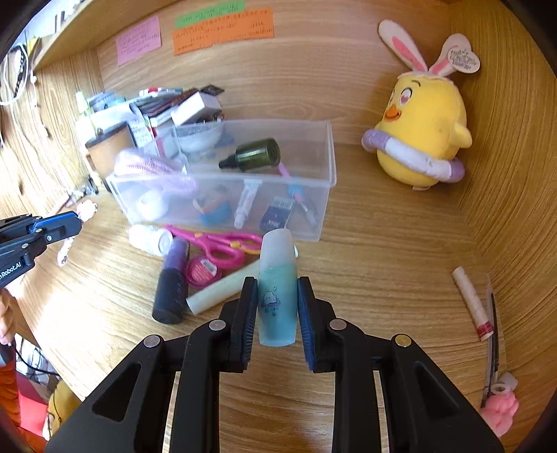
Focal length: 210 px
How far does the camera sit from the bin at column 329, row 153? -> Roughly 19.8 cm from the viewpoint.
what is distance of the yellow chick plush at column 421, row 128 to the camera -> Looks like 19.3 cm.
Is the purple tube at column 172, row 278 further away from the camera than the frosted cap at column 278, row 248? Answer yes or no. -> yes
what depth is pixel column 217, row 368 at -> Approximately 6.1 cm.
